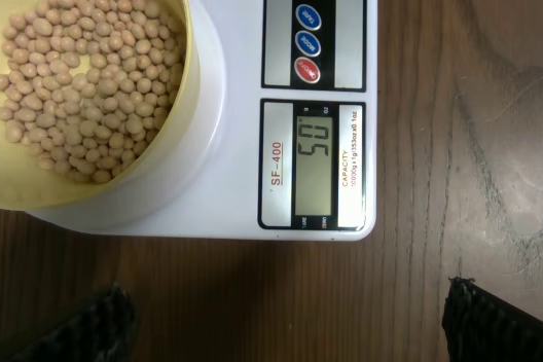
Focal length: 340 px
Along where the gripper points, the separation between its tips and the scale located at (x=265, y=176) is 8.8 centimetres.
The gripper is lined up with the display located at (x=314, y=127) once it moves 1.3 centimetres right and 2.2 centimetres up.
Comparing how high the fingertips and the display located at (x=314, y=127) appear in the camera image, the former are lower.
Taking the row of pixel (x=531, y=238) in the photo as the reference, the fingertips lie below it.
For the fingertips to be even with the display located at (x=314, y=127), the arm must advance 10.1 centimetres.
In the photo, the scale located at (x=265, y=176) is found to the left of the gripper.
